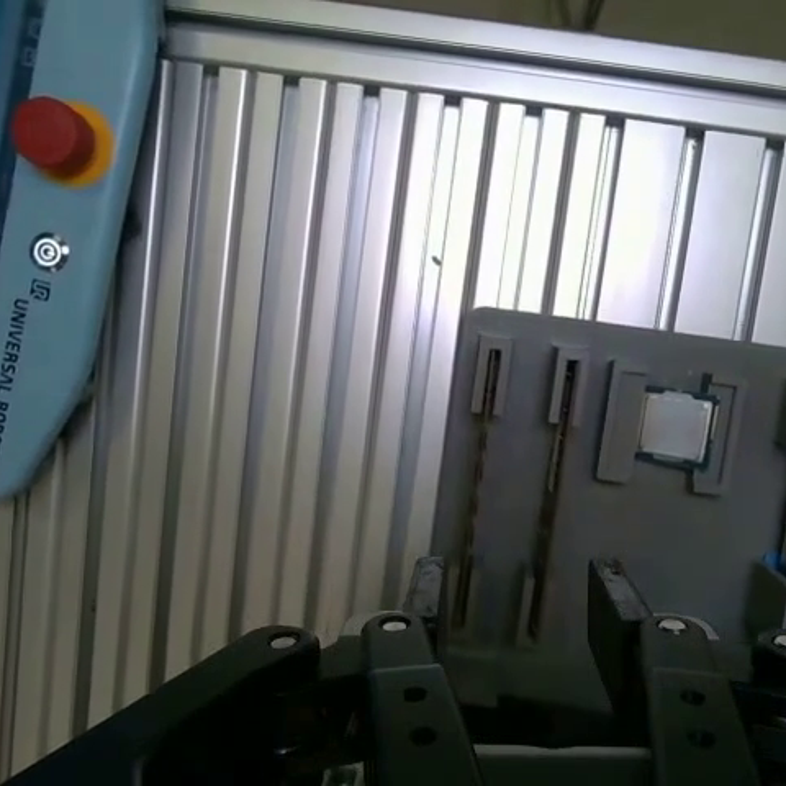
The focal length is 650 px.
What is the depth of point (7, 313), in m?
0.29
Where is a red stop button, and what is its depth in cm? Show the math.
Position in the image: (53, 135)
Endpoints: (33, 164), (71, 107)
Size in pixels = √((71 − 33)² + (164 − 107)²) = 69 px
Real size ≈ 2.9 cm
Distance from the camera = focal length × real size / size in pixels = 650 × 2.9 / 69 = 27.3 cm
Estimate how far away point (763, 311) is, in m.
0.32
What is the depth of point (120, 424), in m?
0.33
